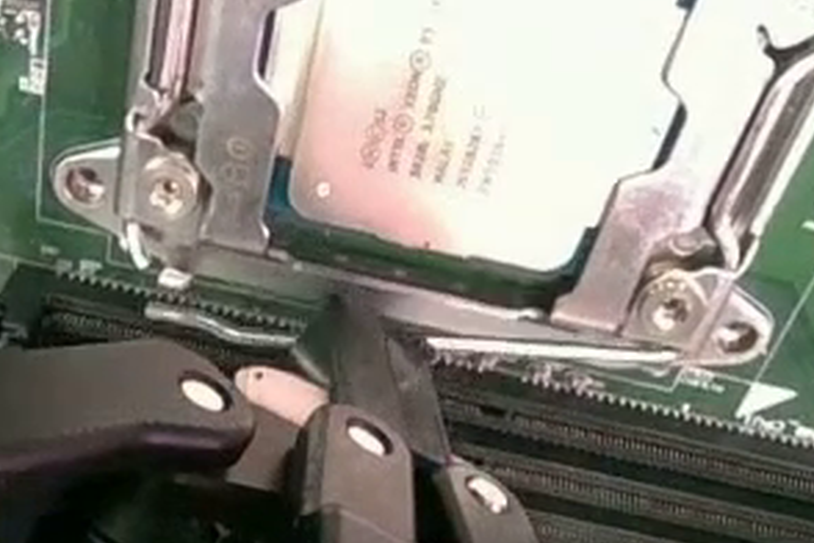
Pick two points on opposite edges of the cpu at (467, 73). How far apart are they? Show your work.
Real size ≈ 4.4 cm
Edges: (315, 39), (671, 120)
Apparent size = √((671 - 315)² + (120 - 39)²) = 365 px
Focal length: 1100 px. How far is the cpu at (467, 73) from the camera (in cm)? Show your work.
Distance from the camera = focal length · real size / apparent size = 1100 · 4.4 / 365 = 13.3 cm
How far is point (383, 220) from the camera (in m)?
0.144
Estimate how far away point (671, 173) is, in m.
0.137
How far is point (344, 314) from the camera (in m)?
0.157
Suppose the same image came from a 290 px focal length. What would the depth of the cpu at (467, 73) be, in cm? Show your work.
Distance from the camera = focal length · real size / apparent size = 290 · 4.4 / 365 = 3.5 cm
